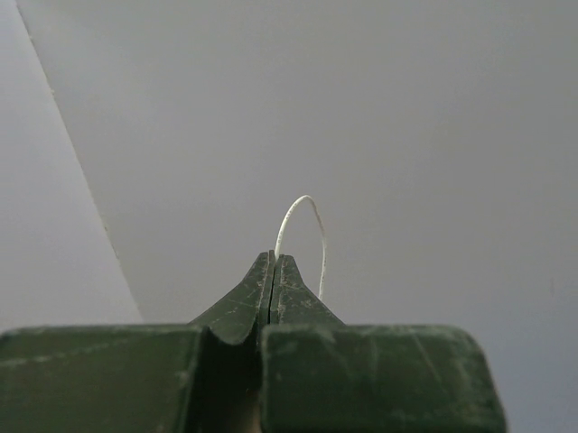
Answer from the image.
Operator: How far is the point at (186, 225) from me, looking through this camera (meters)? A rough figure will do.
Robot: About 0.55 meters from the camera.
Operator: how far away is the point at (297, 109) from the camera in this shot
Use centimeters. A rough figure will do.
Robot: Approximately 47 centimeters.
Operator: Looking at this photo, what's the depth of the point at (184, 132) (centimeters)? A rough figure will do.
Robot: Maybe 51 centimeters.
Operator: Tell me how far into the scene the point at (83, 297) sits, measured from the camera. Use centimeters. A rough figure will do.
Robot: About 51 centimeters.
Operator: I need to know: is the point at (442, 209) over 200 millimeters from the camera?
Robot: yep
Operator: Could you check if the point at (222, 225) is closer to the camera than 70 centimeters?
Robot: yep
